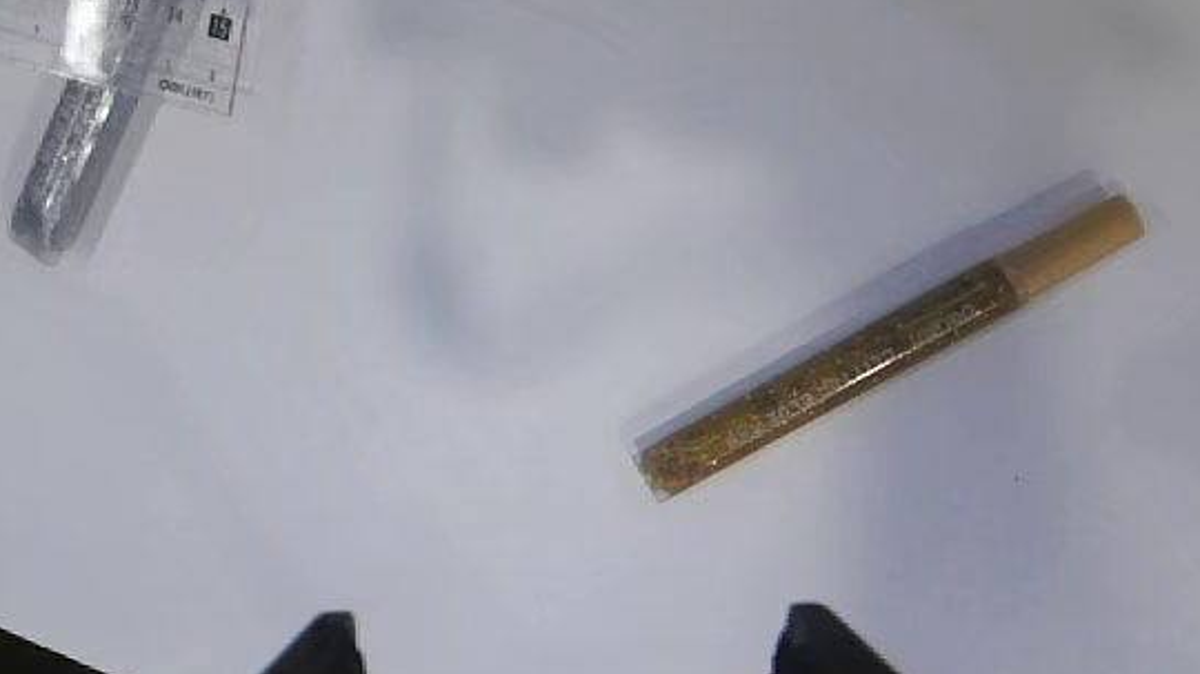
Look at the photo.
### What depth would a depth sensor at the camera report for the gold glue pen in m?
~0.258 m

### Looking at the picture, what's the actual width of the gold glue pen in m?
~0.013 m

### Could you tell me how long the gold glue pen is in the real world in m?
~0.129 m

